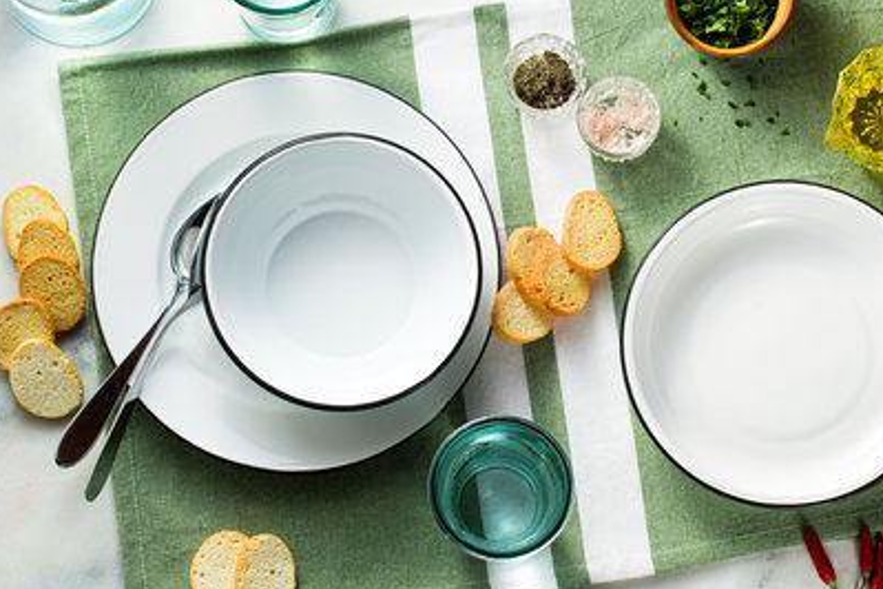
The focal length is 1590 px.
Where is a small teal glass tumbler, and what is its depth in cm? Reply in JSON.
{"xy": [501, 488], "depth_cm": 105.2}
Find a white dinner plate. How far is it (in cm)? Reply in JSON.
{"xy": [191, 342], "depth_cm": 101.3}
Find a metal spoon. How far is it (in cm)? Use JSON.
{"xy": [136, 359], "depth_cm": 99.1}
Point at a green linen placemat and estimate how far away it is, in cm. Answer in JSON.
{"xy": [684, 164], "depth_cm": 106.4}
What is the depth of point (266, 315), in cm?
100.5
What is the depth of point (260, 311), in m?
1.003
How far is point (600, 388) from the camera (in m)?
1.055
